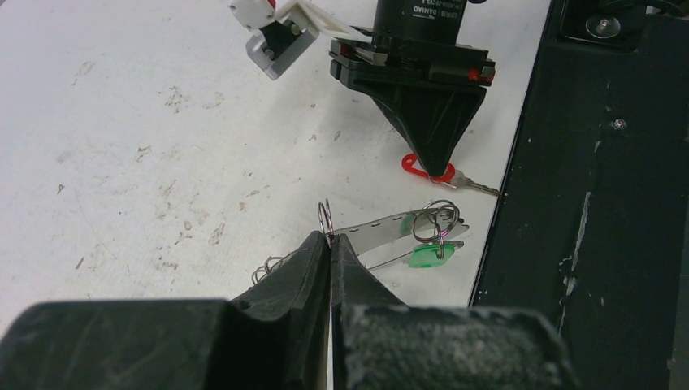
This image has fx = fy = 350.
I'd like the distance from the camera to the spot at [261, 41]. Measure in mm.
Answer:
199 mm.
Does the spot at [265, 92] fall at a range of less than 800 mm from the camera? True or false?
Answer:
True.
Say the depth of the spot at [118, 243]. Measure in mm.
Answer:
337 mm.
